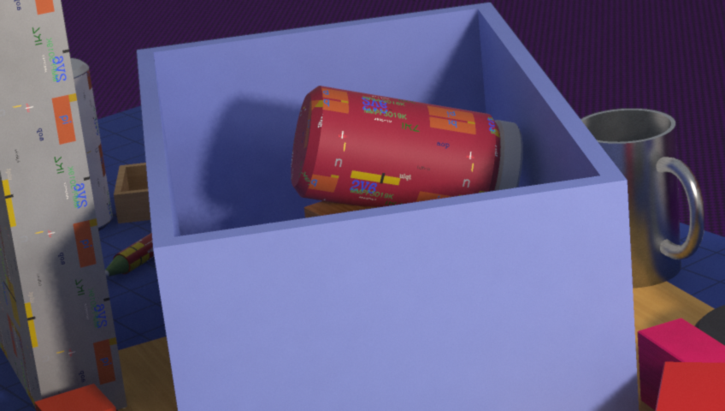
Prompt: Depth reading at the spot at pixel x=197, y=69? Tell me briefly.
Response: Somewhere near 136 cm.

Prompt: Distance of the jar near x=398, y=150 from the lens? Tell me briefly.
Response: Somewhere near 120 cm.

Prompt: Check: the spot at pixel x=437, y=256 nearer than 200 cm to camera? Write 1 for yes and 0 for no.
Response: 1

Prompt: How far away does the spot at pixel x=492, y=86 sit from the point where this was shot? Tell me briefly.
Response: Roughly 136 cm.

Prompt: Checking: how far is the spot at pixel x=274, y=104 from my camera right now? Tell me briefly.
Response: Estimated at 138 cm.

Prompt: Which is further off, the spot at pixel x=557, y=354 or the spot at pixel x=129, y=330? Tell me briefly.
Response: The spot at pixel x=129, y=330, I'd say.

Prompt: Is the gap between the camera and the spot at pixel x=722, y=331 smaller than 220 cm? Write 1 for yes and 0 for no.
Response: 1

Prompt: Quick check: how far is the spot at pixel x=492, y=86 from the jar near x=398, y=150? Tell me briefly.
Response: Around 18 cm.

